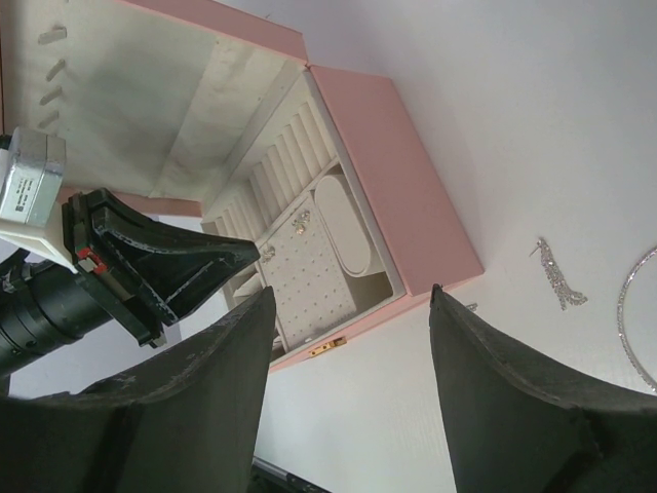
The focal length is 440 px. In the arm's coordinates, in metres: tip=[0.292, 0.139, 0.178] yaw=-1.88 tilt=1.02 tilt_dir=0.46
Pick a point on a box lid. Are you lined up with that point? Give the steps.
Box lid: pixel (142, 77)
Spot straight below the gripper: (572, 229)
Gap right in the picture ≈ -0.228 m
Gap up in the picture ≈ 0.094 m
Picture right, in the arm's axes = (cos(yaw), sin(yaw)) = (cos(-1.88), sin(-1.88)) = (-0.304, -0.953)
Picture up, in the arm's axes = (-sin(yaw), cos(yaw)) = (0.953, -0.304)
Move = gap right × picture right + gap up × picture up = -0.228 × (-0.304, -0.953) + 0.094 × (0.953, -0.304) = (0.159, 0.189) m
Goal = tip + move = (0.292, 0.139) + (0.159, 0.189) = (0.451, 0.328) m
Distance to move = √(0.159² + 0.189²) = 0.247 m
Lined up (within 0.02 m)? 0.247 ≥ 0.02, so no
